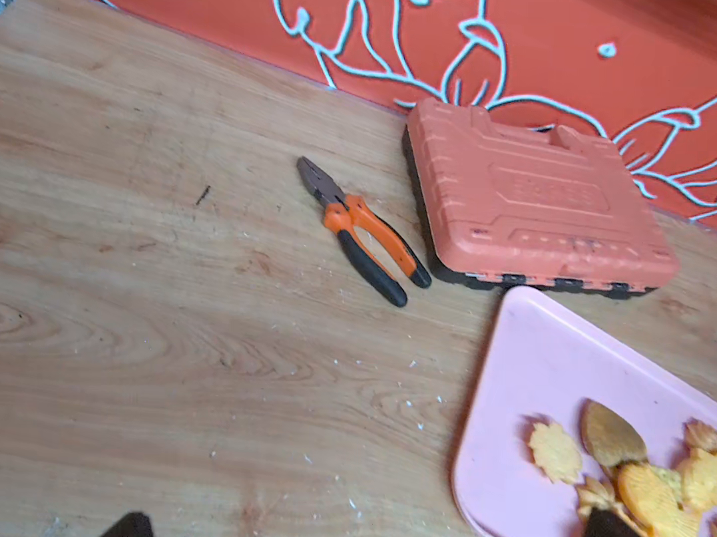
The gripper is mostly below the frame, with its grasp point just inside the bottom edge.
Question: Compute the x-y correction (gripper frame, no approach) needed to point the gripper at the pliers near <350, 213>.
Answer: left 0.5 inches, down 1.7 inches

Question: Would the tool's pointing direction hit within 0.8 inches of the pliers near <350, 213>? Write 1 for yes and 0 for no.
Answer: 0

